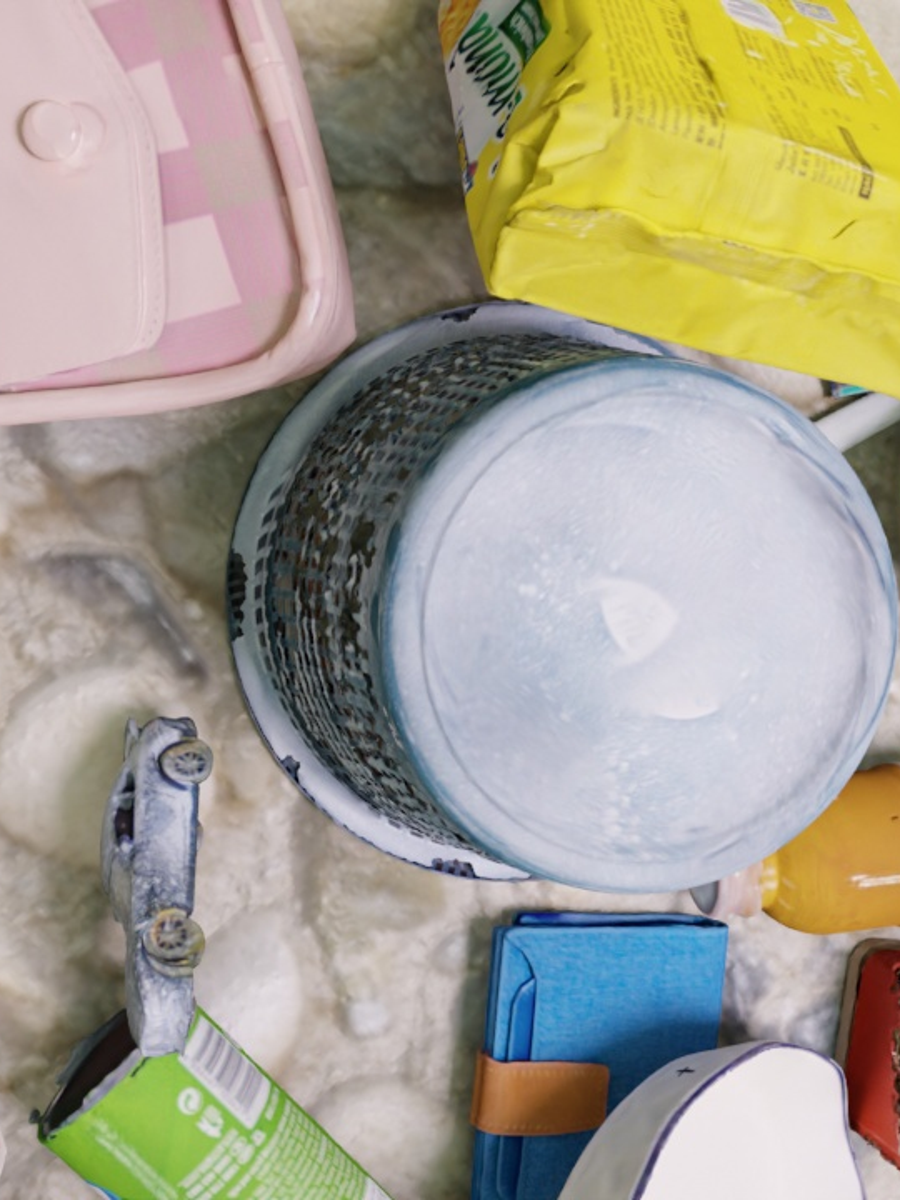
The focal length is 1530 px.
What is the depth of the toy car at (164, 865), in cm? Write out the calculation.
Endpoints: (164, 716), (145, 1056)
True span ≈ 11.5 cm
Span in pixels = √((164 − 145)² + (1056 − 716)²) = 341 px
Distance from the camera = focal length × true span / span in pixels = 1530 × 11.5 / 341 = 51.6 cm
